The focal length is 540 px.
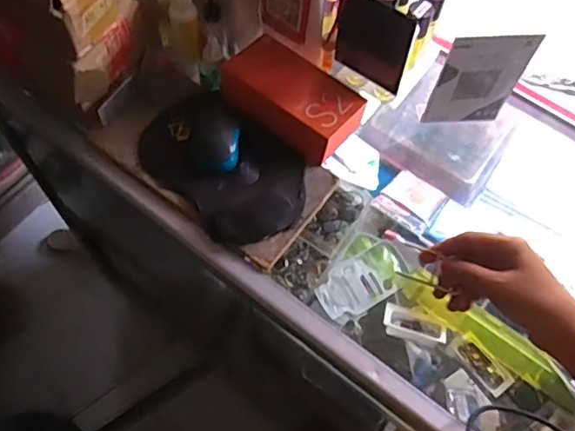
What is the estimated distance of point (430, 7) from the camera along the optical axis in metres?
0.679

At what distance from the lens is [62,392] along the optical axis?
4.705 ft

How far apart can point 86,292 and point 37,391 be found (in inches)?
11.84

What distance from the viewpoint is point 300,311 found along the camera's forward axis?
614mm

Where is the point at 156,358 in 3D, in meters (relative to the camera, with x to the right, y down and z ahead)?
(-0.394, 0.429, 1.602)

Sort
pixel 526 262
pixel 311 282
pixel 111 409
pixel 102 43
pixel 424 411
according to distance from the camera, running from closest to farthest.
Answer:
pixel 526 262 → pixel 424 411 → pixel 102 43 → pixel 311 282 → pixel 111 409

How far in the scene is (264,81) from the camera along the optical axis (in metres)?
0.699

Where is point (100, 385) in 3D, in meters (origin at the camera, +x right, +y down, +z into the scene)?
(-0.526, 0.479, 1.501)

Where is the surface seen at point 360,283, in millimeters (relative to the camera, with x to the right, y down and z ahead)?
(105, 99, 780)

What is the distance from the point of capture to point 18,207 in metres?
1.545

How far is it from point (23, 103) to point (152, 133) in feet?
0.644

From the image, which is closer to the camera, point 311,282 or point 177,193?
point 177,193

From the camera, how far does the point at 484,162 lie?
1.153 m

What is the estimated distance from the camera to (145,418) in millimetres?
1525

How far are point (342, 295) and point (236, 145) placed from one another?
263 millimetres

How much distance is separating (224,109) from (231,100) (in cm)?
1.5

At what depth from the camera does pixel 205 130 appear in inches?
27.49

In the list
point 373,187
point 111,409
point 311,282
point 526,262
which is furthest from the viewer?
point 111,409

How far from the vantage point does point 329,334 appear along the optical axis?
0.600 meters

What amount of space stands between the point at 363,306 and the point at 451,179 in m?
0.484

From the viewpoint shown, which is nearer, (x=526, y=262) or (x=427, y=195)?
(x=526, y=262)

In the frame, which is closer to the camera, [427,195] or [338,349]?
[338,349]

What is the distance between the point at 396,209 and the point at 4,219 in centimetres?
111.2
